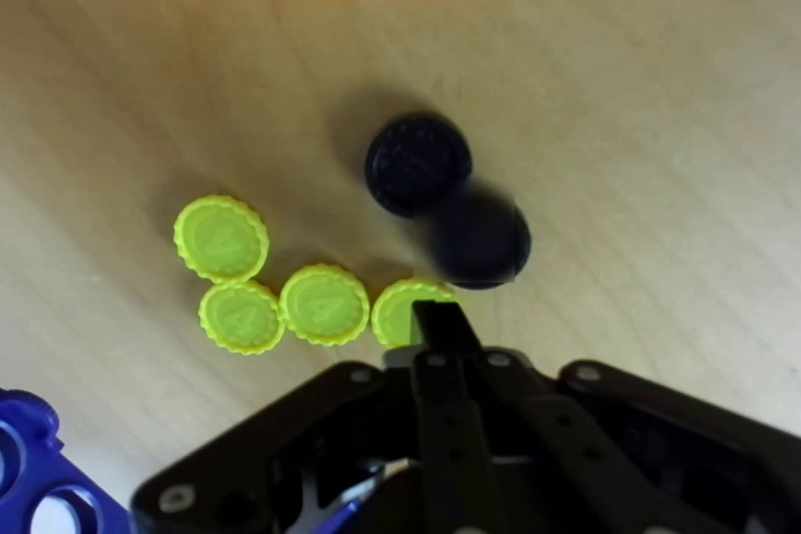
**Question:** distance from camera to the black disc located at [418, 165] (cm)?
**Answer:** 15.9 cm.

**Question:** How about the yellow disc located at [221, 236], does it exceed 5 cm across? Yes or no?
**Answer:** No.

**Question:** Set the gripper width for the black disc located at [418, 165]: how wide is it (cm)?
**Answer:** 3.1 cm.

